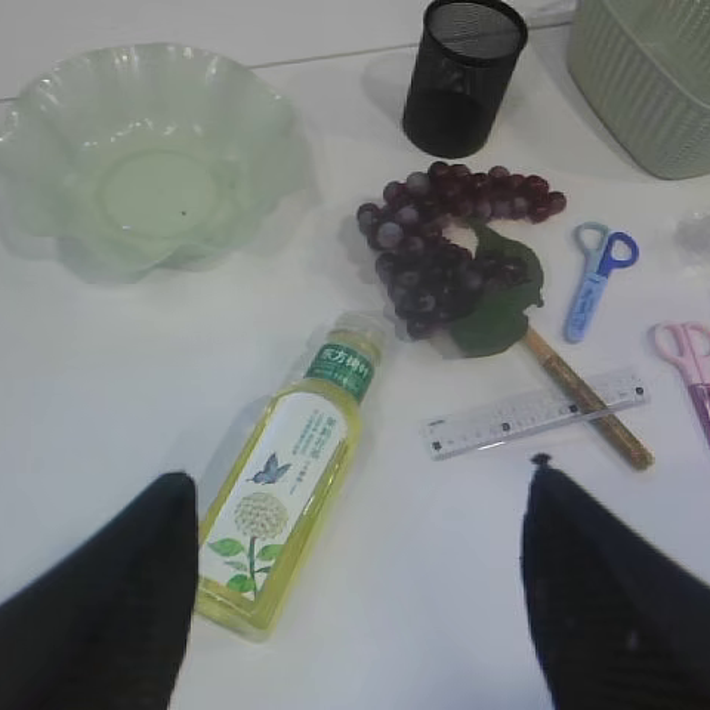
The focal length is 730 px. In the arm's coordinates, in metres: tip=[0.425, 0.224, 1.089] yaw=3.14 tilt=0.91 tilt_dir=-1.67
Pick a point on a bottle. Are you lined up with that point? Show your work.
Bottle: at (261, 525)
Going straight down, the gripper lands at: (271, 696)
Gap right in the picture: about -0.013 m
Gap up in the picture: about 0.076 m
Picture right, in the arm's axes = (cos(yaw), sin(yaw)) = (cos(3.14), sin(3.14)) = (-1.000, 0.002)
Picture up, in the arm's axes = (-sin(yaw), cos(yaw)) = (-0.002, -1.000)
Move = gap right * picture right + gap up * picture up = -0.013 * (-1.000, 0.002) + 0.076 * (-0.002, -1.000) = (0.013, -0.076) m
Target = tip + move = (0.425, 0.224) + (0.013, -0.076) = (0.438, 0.148) m
Distance to move = sqrt(0.013^2 + (-0.076)^2) = 0.077 m
Lined up (within 0.02 m)? 0.077 >= 0.02, so no
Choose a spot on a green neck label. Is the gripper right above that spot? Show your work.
Green neck label: at (339, 363)
Going straight down, the gripper lands at: (271, 696)
Gap right in the picture: about 0.029 m
Gap up in the picture: about 0.183 m
Picture right, in the arm's axes = (cos(yaw), sin(yaw)) = (cos(3.14), sin(3.14)) = (-1.000, 0.002)
Picture up, in the arm's axes = (-sin(yaw), cos(yaw)) = (-0.002, -1.000)
Move = gap right * picture right + gap up * picture up = 0.029 * (-1.000, 0.002) + 0.183 * (-0.002, -1.000) = (-0.029, -0.183) m
Target = tip + move = (0.425, 0.224) + (-0.029, -0.183) = (0.396, 0.041) m
Distance to move = sqrt((-0.029)^2 + (-0.183)^2) = 0.185 m
Lined up (within 0.02 m)? 0.185 >= 0.02, so no
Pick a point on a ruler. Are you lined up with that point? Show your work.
Ruler: at (533, 413)
Going straight down, the gripper lands at: (271, 696)
Gap right in the picture: about 0.170 m
Gap up in the picture: about 0.177 m
Picture right, in the arm's axes = (cos(yaw), sin(yaw)) = (cos(3.14), sin(3.14)) = (-1.000, 0.002)
Picture up, in the arm's axes = (-sin(yaw), cos(yaw)) = (-0.002, -1.000)
Move = gap right * picture right + gap up * picture up = 0.170 * (-1.000, 0.002) + 0.177 * (-0.002, -1.000) = (-0.170, -0.177) m
Target = tip + move = (0.425, 0.224) + (-0.170, -0.177) = (0.255, 0.047) m
Distance to move = sqrt((-0.170)^2 + (-0.177)^2) = 0.245 m
Lined up (within 0.02 m)? 0.245 >= 0.02, so no
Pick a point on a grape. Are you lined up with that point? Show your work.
Grape: at (388, 237)
Going straight down, the gripper lands at: (271, 696)
Gap right in the picture: about 0.061 m
Gap up in the picture: about 0.285 m
Picture right, in the arm's axes = (cos(yaw), sin(yaw)) = (cos(3.14), sin(3.14)) = (-1.000, 0.002)
Picture up, in the arm's axes = (-sin(yaw), cos(yaw)) = (-0.002, -1.000)
Move = gap right * picture right + gap up * picture up = 0.061 * (-1.000, 0.002) + 0.285 * (-0.002, -1.000) = (-0.062, -0.285) m
Target = tip + move = (0.425, 0.224) + (-0.062, -0.285) = (0.363, -0.061) m
Distance to move = sqrt((-0.062)^2 + (-0.285)^2) = 0.292 m
Lined up (within 0.02 m)? 0.292 >= 0.02, so no
